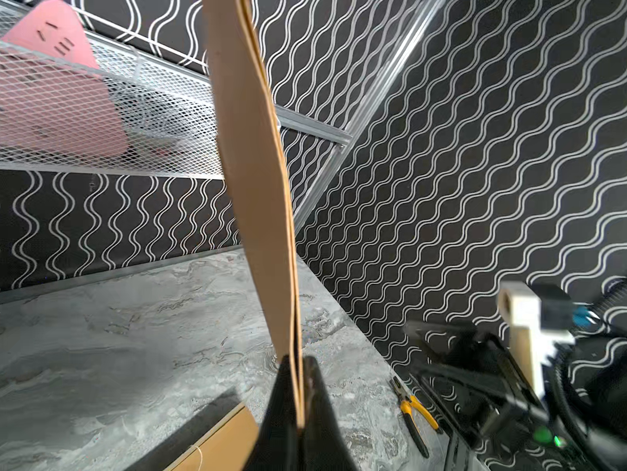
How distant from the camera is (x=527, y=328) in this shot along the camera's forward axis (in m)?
0.254

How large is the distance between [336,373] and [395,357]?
263mm

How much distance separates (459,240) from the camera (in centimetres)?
70.2

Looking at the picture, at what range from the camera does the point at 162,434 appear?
1.308 ft

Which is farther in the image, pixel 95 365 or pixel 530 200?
pixel 530 200

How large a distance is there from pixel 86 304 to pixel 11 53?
1.327 feet

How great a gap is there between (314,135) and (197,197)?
1.098 ft

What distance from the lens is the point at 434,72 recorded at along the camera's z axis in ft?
2.304

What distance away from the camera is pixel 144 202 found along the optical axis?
51.0cm

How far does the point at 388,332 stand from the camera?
2.782 feet

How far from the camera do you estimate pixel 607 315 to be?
0.554 m

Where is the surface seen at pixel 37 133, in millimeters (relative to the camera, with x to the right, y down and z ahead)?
(-243, -84, 216)

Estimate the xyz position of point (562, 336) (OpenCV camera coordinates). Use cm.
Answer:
(22.1, 8.3, 24.7)

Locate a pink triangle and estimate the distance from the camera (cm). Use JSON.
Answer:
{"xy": [34, 102], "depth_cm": 20.4}

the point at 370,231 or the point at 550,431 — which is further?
the point at 370,231

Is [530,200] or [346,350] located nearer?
[530,200]

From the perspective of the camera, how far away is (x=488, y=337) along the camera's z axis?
317 millimetres

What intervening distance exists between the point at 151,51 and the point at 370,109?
618 millimetres
